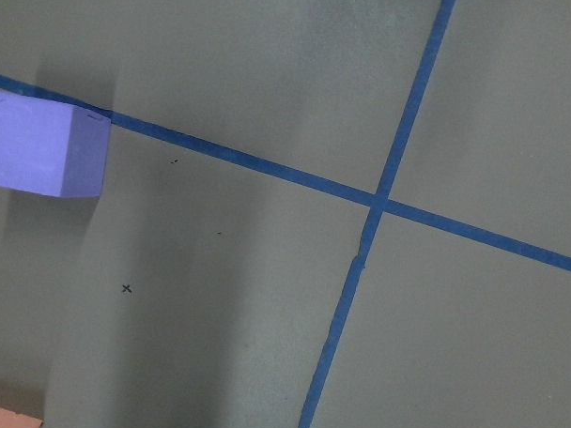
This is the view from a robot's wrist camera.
* **measured depth of the spot at 306,68:** 32.7 centimeters.
* **d(the spot at 266,282, the spot at 99,13):** 24.0 centimeters.
* **farther from lens, the spot at 37,131 or the spot at 140,108:** The spot at 140,108.
* **d(the spot at 219,120, the spot at 37,131):** 12.2 centimeters.
